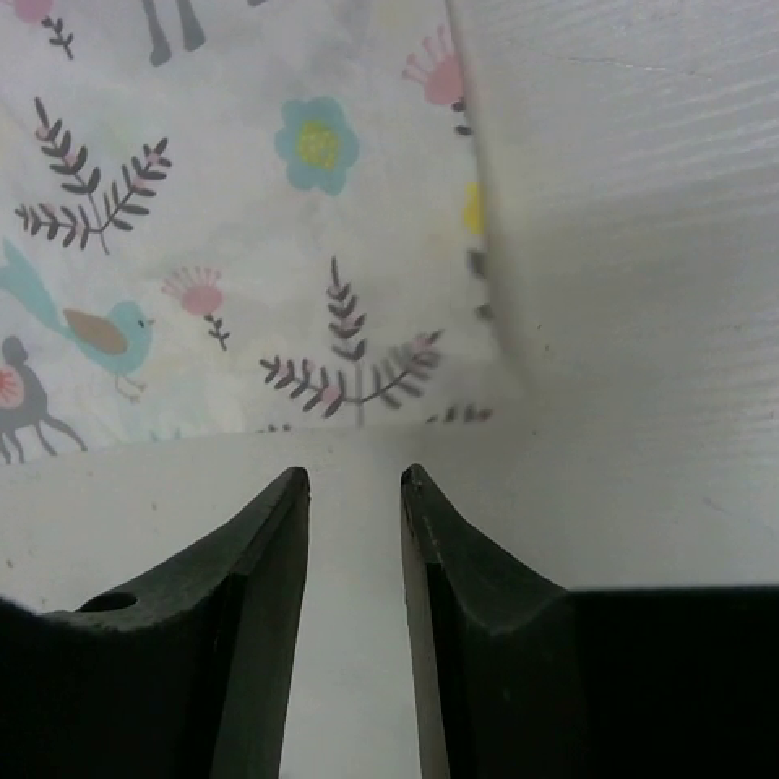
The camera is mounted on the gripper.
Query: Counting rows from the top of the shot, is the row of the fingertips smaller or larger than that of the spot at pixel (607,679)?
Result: smaller
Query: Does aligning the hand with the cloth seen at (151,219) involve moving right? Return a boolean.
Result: false
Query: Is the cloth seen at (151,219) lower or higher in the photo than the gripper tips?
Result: higher
